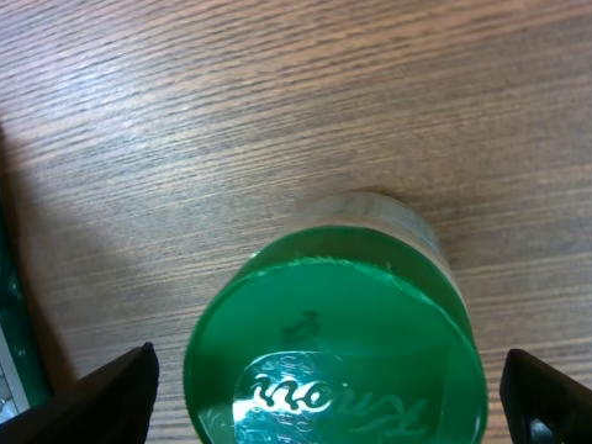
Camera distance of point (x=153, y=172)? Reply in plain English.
Looking through the camera, point (x=153, y=172) is about 17.6 cm away.

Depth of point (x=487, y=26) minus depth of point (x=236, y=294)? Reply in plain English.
The distance from the camera to point (x=487, y=26) exceeds that to point (x=236, y=294) by 5.2 cm.

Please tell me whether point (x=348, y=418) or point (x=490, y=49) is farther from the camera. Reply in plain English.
Of point (x=348, y=418) and point (x=490, y=49), the one farther from the camera is point (x=490, y=49).

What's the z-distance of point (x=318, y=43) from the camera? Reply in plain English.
The range from the camera to point (x=318, y=43) is 14.7 cm.

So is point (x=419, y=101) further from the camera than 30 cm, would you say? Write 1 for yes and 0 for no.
0

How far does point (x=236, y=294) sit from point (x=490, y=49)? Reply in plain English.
Point (x=490, y=49) and point (x=236, y=294) are 12.1 cm apart.

